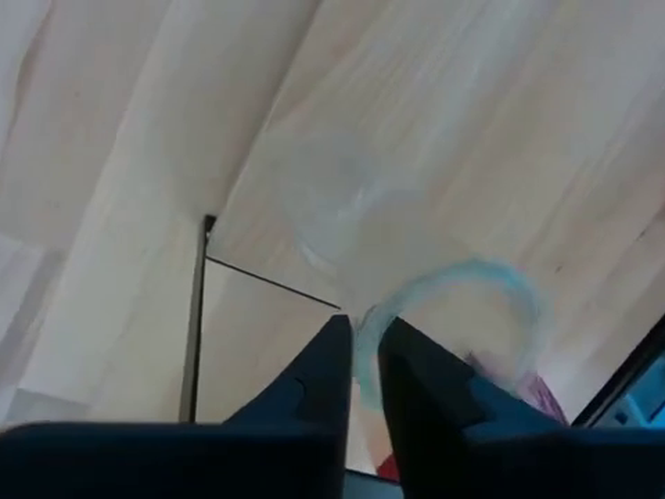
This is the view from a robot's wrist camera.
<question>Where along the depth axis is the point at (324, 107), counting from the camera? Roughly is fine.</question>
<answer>about 0.23 m</answer>
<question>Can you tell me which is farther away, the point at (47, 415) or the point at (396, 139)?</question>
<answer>the point at (47, 415)</answer>
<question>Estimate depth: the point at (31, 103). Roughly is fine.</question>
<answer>about 0.23 m</answer>
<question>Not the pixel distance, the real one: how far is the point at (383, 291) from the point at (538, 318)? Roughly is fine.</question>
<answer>about 0.17 m</answer>
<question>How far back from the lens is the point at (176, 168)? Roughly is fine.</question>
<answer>about 0.26 m</answer>
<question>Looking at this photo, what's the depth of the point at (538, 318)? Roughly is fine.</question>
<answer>about 0.38 m</answer>
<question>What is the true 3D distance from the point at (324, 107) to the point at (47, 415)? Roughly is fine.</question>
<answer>about 0.28 m</answer>
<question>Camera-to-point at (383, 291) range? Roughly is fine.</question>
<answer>about 0.28 m</answer>
